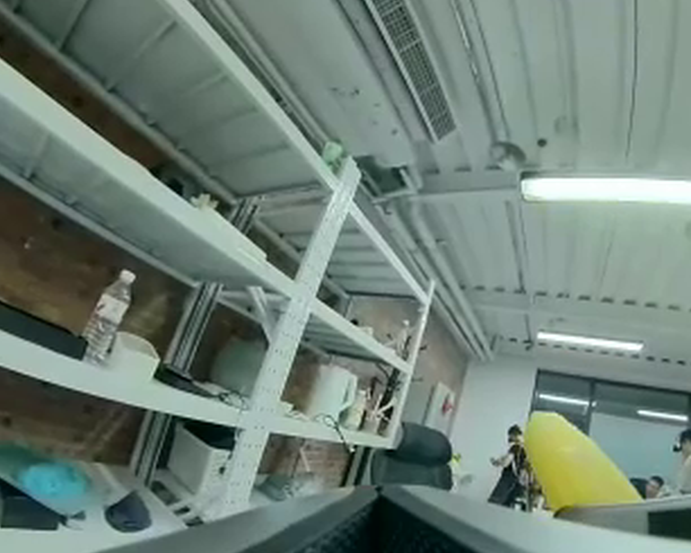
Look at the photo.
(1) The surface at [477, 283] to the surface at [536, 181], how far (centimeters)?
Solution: 211.8 centimeters.
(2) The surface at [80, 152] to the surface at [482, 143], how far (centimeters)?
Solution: 205.7 centimeters.
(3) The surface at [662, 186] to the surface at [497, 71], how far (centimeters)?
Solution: 99.4 centimeters.
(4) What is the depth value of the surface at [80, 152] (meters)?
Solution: 0.550 meters.
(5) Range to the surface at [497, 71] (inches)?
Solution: 60.2 inches.
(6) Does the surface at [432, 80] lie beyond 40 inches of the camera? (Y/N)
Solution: Y.
